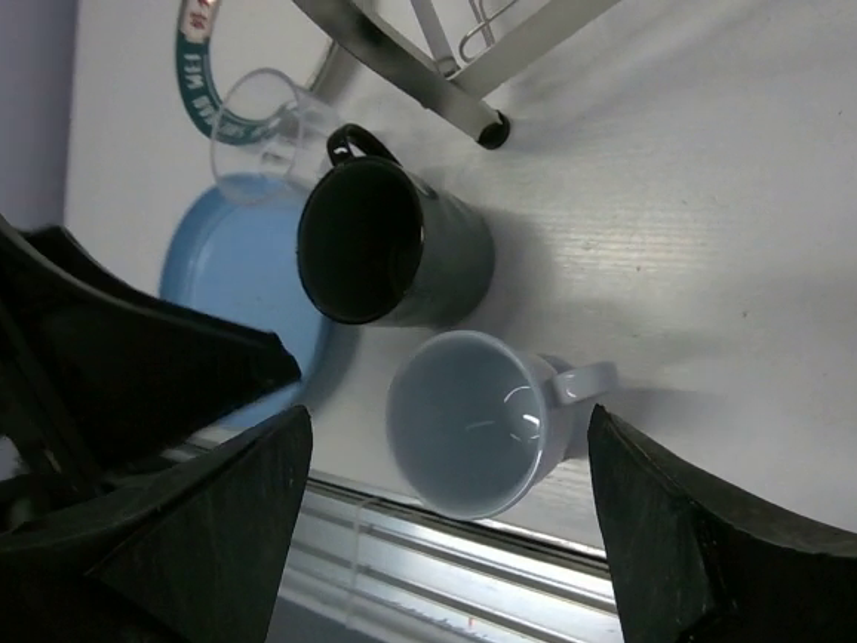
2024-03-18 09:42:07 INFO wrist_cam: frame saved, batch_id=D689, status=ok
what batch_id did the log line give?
The batch_id in the log is D689.
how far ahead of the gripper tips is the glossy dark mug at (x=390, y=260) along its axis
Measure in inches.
8.5
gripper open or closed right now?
The gripper is open, with its fingers spread apart.
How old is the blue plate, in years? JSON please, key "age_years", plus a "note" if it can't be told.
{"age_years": null, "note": "can't tell the plate's age from a photo"}
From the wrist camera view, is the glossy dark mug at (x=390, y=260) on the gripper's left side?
yes
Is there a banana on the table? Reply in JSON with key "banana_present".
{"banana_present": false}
